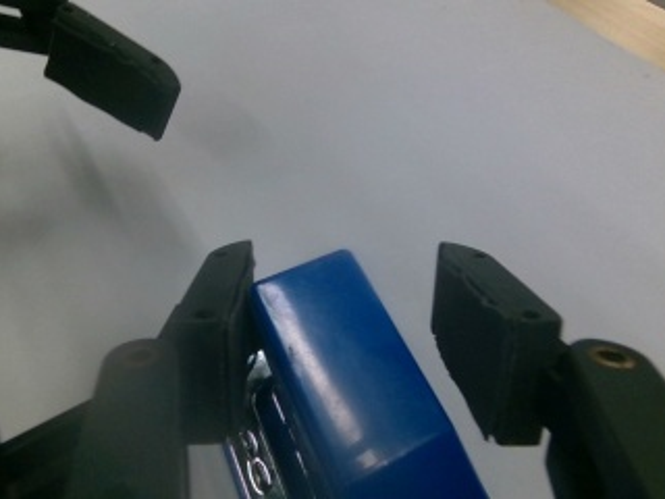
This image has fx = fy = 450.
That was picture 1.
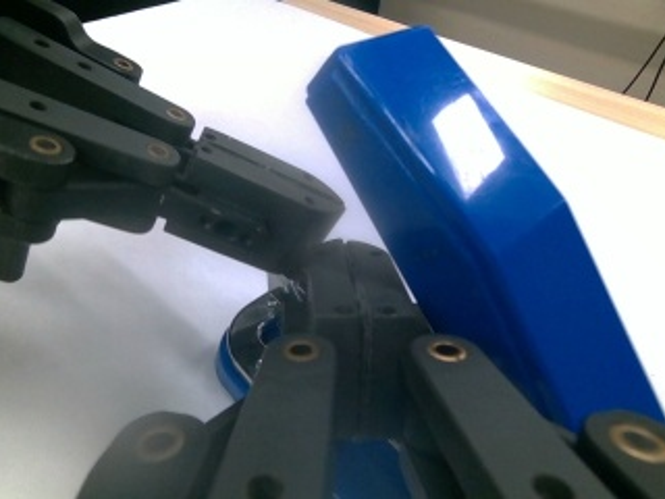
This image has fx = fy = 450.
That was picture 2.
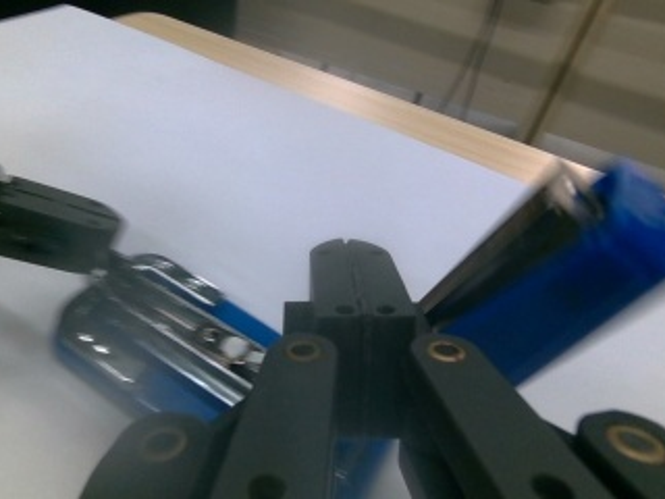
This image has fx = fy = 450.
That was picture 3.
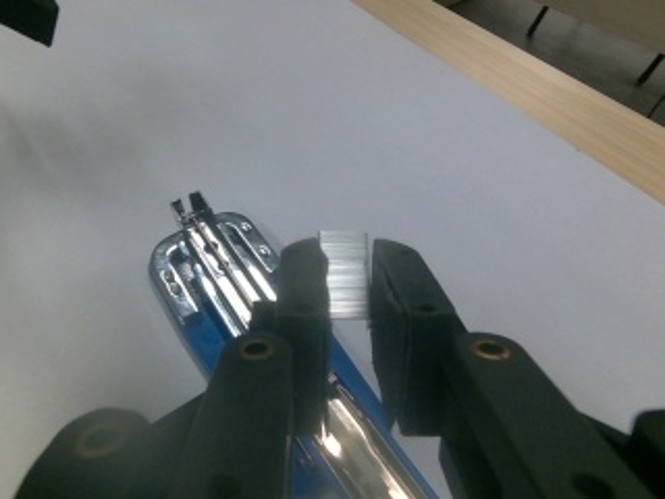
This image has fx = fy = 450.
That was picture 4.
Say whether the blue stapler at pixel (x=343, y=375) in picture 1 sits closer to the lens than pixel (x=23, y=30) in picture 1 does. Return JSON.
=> {"estimate": true}
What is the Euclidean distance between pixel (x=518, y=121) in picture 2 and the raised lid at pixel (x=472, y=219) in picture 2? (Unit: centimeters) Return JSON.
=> {"estimate_cm": 21.8}
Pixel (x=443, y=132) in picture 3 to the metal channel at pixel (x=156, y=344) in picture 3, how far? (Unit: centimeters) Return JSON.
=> {"estimate_cm": 31.1}
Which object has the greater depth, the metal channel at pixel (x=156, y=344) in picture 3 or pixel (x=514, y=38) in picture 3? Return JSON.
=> {"estimate": "pixel (x=514, y=38) in picture 3"}
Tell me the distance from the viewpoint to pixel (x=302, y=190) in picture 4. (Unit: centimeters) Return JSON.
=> {"estimate_cm": 26.2}
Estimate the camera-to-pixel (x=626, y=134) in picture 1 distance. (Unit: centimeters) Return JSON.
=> {"estimate_cm": 20.9}
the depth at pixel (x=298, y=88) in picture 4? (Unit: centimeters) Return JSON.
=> {"estimate_cm": 32.2}
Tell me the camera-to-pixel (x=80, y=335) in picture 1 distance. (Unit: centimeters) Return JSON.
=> {"estimate_cm": 14.3}
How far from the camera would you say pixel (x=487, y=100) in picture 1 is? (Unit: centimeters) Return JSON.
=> {"estimate_cm": 21.9}
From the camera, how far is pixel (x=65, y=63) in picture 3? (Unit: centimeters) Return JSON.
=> {"estimate_cm": 35.0}
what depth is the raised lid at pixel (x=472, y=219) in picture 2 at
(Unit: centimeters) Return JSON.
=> {"estimate_cm": 7.4}
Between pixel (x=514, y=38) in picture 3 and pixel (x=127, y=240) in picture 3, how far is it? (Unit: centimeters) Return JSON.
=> {"estimate_cm": 129.9}
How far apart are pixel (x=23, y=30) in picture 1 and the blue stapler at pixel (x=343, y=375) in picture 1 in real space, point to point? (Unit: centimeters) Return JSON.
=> {"estimate_cm": 13.0}
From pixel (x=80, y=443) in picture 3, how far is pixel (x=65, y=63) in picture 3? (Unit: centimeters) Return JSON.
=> {"estimate_cm": 32.3}
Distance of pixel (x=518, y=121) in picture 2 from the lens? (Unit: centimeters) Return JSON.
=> {"estimate_cm": 26.4}
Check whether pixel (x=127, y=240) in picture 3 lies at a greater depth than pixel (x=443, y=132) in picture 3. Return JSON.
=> {"estimate": false}
